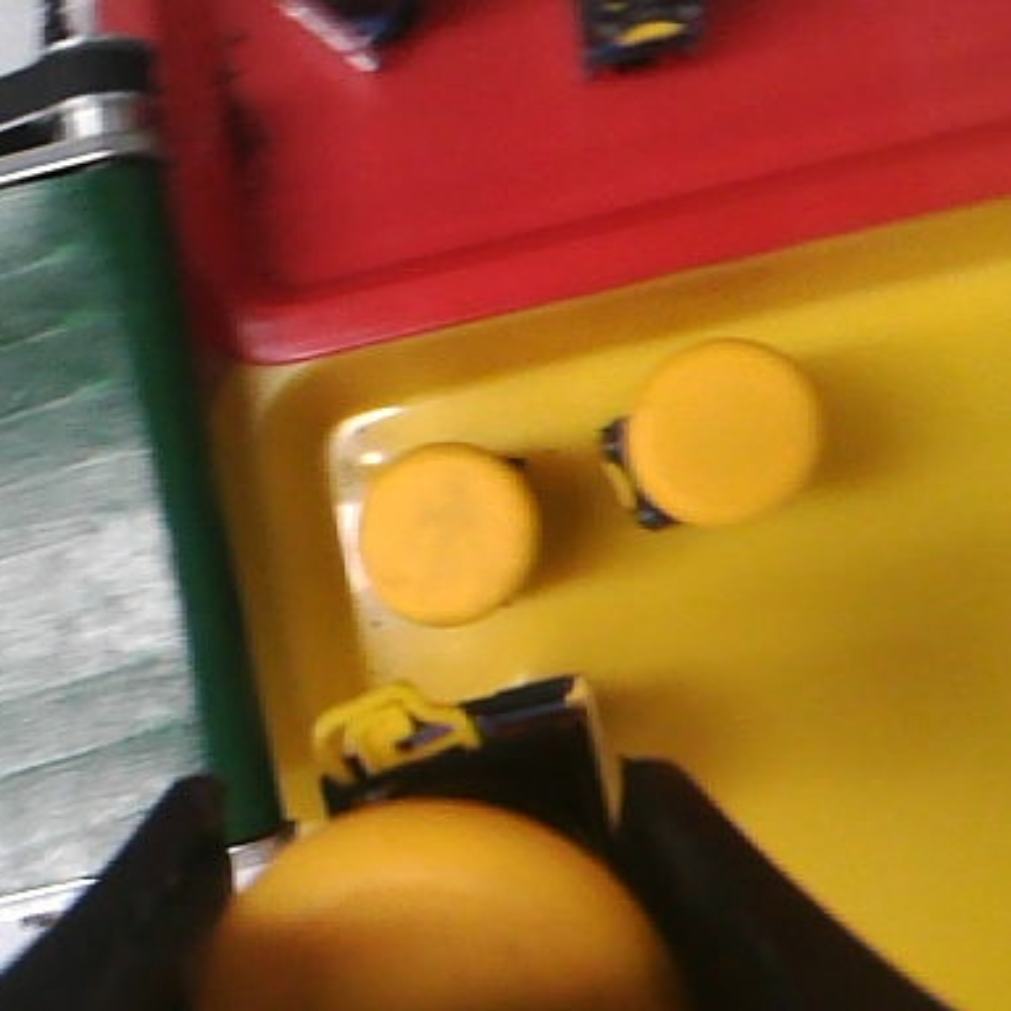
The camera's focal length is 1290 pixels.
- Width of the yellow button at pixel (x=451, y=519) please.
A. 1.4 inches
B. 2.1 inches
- A
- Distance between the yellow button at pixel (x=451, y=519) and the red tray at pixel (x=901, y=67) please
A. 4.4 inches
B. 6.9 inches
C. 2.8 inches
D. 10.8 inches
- B
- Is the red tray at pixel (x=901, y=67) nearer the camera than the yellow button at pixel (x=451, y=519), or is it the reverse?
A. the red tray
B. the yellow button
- B
